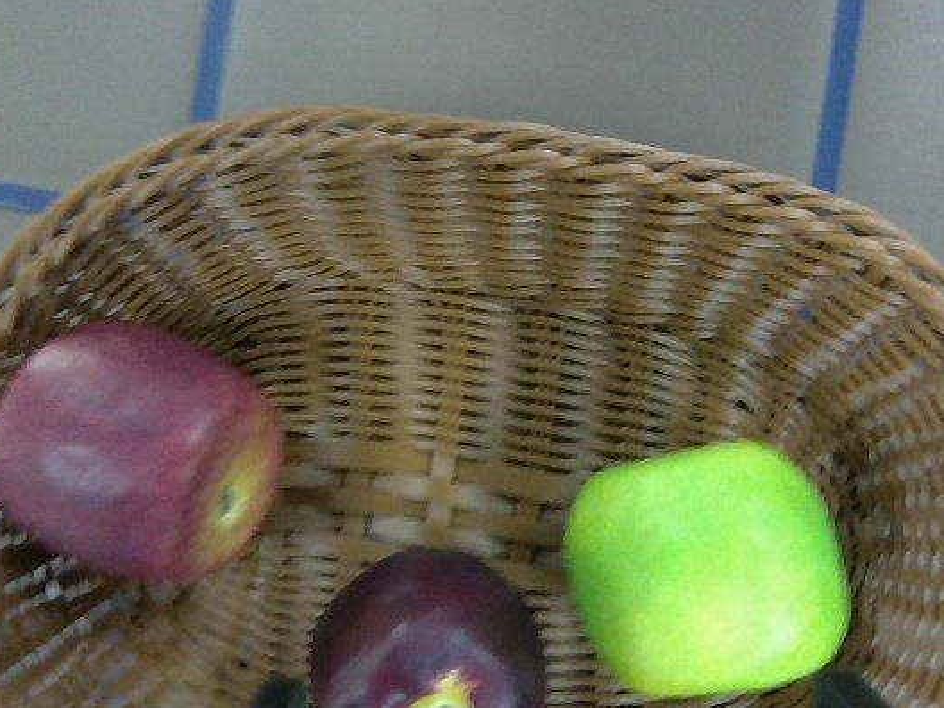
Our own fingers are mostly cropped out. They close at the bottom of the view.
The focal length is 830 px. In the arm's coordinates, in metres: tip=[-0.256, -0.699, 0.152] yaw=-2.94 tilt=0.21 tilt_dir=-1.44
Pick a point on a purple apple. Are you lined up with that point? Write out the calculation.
Purple apple: pixel (428, 665)
Going straight down, the gripper lands at: (530, 616)
Gap right in the picture: about -0.030 m
Gap up in the picture: about -0.009 m
Picture right, in the arm's axes = (cos(yaw), sin(yaw)) = (cos(-2.94), sin(-2.94)) = (-0.980, -0.200)
Picture up, in the arm's axes = (-sin(yaw), cos(yaw)) = (0.200, -0.980)
Move = gap right * picture right + gap up * picture up = -0.030 * (-0.980, -0.200) + (-0.009) * (0.200, -0.980) = (0.028, 0.015) m
Goal = tip + move = (-0.256, -0.699) + (0.028, 0.015) = (-0.228, -0.684) m
Distance to move = sqrt(0.028^2 + 0.015^2) = 0.032 m
Lined up (within 0.02 m)? 0.032 >= 0.02, so no
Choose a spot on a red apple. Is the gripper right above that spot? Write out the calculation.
Red apple: pixel (134, 455)
Going straight down, the gripper lands at: (530, 616)
Gap right in the picture: about -0.109 m
Gap up in the picture: about 0.051 m
Picture right, in the arm's axes = (cos(yaw), sin(yaw)) = (cos(-2.94), sin(-2.94)) = (-0.980, -0.200)
Picture up, in the arm's axes = (-sin(yaw), cos(yaw)) = (0.200, -0.980)
Move = gap right * picture right + gap up * picture up = -0.109 * (-0.980, -0.200) + 0.051 * (0.200, -0.980) = (0.117, -0.028) m
Goal = tip + move = (-0.256, -0.699) + (0.117, -0.028) = (-0.139, -0.727) m
Distance to move = sqrt(0.117^2 + (-0.028)^2) = 0.120 m
Lined up (within 0.02 m)? 0.120 >= 0.02, so no
